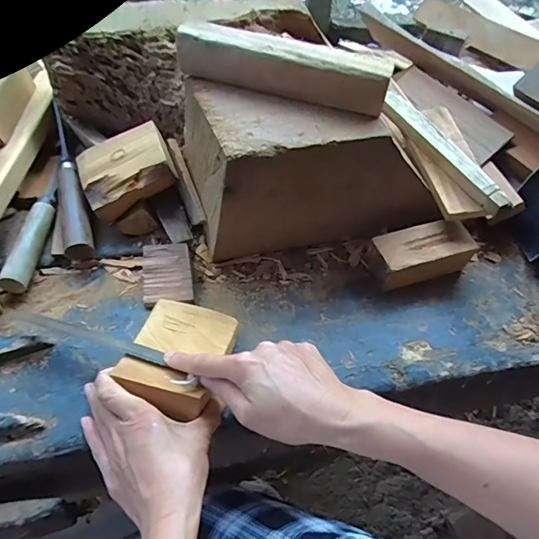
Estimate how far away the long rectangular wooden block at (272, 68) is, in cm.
45.3
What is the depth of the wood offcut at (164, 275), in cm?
49.6
